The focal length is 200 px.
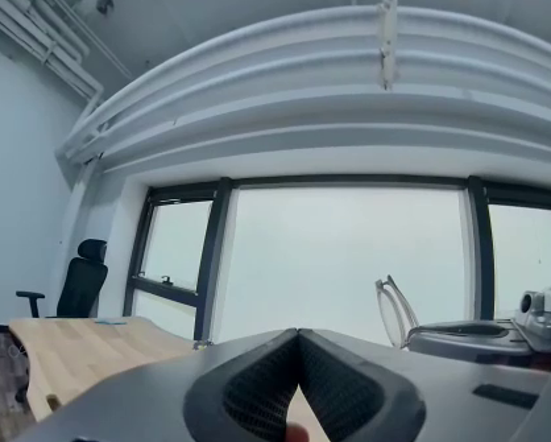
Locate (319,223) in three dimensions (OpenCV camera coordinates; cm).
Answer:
(26.9, 1.5, 119.3)

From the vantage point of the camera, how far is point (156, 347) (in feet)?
2.30

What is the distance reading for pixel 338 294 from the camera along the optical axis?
40.42 inches

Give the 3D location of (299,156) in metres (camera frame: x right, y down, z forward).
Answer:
(0.131, -0.357, 1.066)

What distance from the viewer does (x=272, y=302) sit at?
114.9 cm

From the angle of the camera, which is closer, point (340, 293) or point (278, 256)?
point (340, 293)

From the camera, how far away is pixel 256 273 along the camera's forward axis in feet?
4.08

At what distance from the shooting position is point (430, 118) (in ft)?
2.68

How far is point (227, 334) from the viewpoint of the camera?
119.0 centimetres

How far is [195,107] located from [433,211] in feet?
4.93

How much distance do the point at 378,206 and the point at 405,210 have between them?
160mm

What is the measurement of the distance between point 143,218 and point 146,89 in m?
1.18

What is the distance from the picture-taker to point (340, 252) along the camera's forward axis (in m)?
1.09

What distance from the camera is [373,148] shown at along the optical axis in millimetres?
881

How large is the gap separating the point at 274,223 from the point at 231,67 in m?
0.91

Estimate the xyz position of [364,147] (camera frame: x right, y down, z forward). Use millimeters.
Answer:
(426, -366, 888)

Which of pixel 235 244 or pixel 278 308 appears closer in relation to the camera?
pixel 278 308

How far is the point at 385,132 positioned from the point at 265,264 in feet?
3.34

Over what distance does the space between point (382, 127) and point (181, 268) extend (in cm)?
163.9

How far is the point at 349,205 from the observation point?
115.9 centimetres

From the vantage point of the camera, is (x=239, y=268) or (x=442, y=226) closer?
(x=442, y=226)
